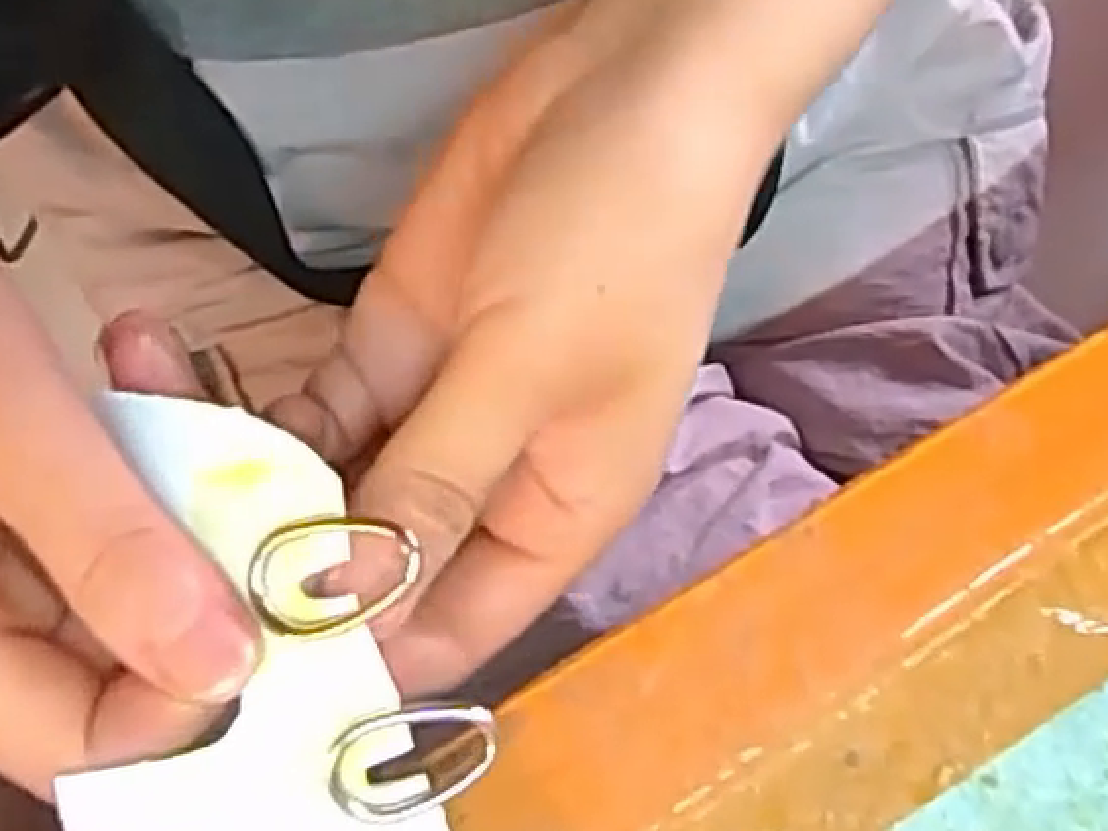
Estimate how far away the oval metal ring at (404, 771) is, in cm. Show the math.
Edges: (328, 787), (496, 725)
Physical size ~ 3.0 cm
Apparent size = sqrt((496 - 328)**2 + (787 - 725)**2) = 179 px
Focal length ~ 1250 px
Distance = focal length * physical size / apparent size = 1250 * 3.0 / 179 = 20.9 cm
